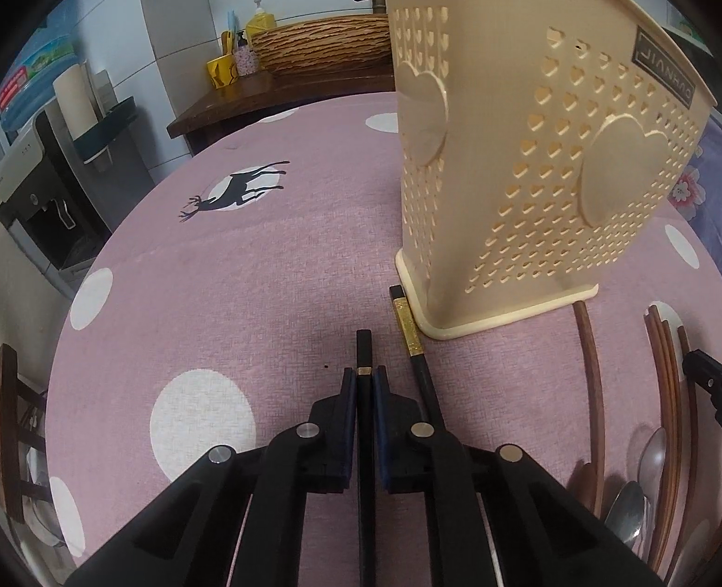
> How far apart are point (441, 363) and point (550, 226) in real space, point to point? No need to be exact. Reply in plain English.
The distance is about 8 centimetres.
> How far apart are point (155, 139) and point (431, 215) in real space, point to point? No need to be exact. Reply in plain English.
The distance is about 83 centimetres.
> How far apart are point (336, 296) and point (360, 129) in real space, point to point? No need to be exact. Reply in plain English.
The distance is about 22 centimetres.
